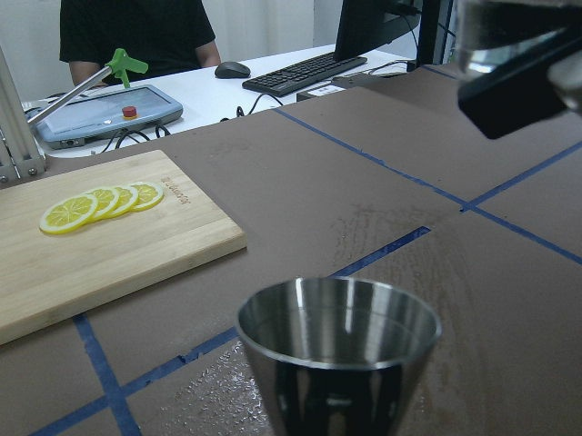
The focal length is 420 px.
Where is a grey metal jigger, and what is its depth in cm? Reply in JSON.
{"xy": [338, 349], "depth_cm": 13.4}
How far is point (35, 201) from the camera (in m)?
0.46
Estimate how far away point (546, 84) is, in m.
0.12
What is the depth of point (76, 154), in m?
0.83
